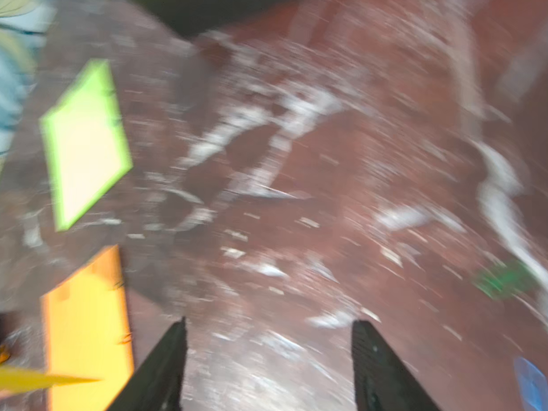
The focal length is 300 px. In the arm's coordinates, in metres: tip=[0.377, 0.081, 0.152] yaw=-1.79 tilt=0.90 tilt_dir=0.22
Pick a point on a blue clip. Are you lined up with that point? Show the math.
Blue clip: pixel (535, 391)
Where the gripper would land, going straight down: (362, 304)
Offset right in the image: about 0.089 m
Offset up in the image: about -0.037 m
Image right, in the arm's axes = (cos(yaw), sin(yaw)) = (cos(-1.79), sin(-1.79)) = (-0.217, -0.976)
Image up, in the arm's axes = (-sin(yaw), cos(yaw)) = (0.976, -0.217)
Move = offset right * image right + offset up * image up = 0.089 * (-0.217, -0.976) + (-0.037) * (0.976, -0.217) = (-0.055, -0.079) m
New position = tip + move = (0.377, 0.081) + (-0.055, -0.079) = (0.322, 0.002) m
Distance to move = sqrt((-0.055)^2 + (-0.079)^2) = 0.096 m
Lined up (within 0.02 m)? 0.096 >= 0.02, so no
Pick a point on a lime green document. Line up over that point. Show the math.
Lime green document: pixel (89, 159)
Where the gripper would land, going straight down: (362, 304)
Offset right in the image: about -0.373 m
Offset up in the image: about 0.162 m
Image right, in the arm's axes = (cos(yaw), sin(yaw)) = (cos(-1.79), sin(-1.79)) = (-0.217, -0.976)
Image up, in the arm's axes = (-sin(yaw), cos(yaw)) = (0.976, -0.217)
Move = offset right * image right + offset up * image up = -0.373 * (-0.217, -0.976) + 0.162 * (0.976, -0.217) = (0.239, 0.329) m
New position = tip + move = (0.377, 0.081) + (0.239, 0.329) = (0.616, 0.410) m
Distance to move = sqrt(0.239^2 + 0.329^2) = 0.407 m
Lined up to begin with (within 0.02 m)? 0.407 >= 0.02, so no
